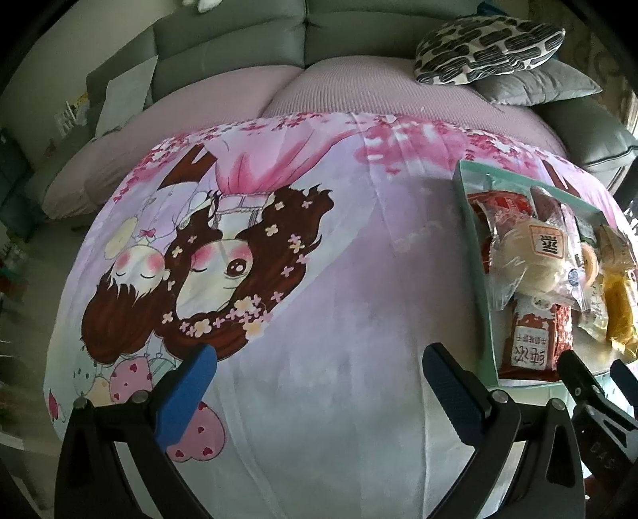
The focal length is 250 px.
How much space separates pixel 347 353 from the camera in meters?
0.171

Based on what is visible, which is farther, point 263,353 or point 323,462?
point 263,353

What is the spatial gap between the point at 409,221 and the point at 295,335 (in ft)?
0.484

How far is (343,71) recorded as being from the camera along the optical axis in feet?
1.531

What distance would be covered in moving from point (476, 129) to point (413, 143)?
0.168 m

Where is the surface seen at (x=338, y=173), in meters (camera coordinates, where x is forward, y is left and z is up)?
(0.262, -0.023, 0.115)

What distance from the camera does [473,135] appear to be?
11.22 inches

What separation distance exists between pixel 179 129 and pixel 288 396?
0.622 meters

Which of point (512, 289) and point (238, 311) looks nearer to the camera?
point (512, 289)

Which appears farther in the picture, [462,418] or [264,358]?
[264,358]

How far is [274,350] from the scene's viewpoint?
17.8cm

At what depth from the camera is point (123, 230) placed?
255 mm

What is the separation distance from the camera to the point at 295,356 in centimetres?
17.4

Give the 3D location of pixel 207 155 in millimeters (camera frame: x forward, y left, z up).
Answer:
(310, 165, 178)

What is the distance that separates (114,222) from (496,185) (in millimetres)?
502

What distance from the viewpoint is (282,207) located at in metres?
0.246

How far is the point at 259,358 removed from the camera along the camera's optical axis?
0.176m

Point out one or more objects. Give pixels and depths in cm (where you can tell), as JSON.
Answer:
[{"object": "grey sofa", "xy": [239, 43]}, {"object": "cloth", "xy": [359, 279], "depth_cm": 19.8}, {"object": "bun", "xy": [526, 260], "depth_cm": 12.3}, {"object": "tray", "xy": [476, 255], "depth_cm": 17.1}]
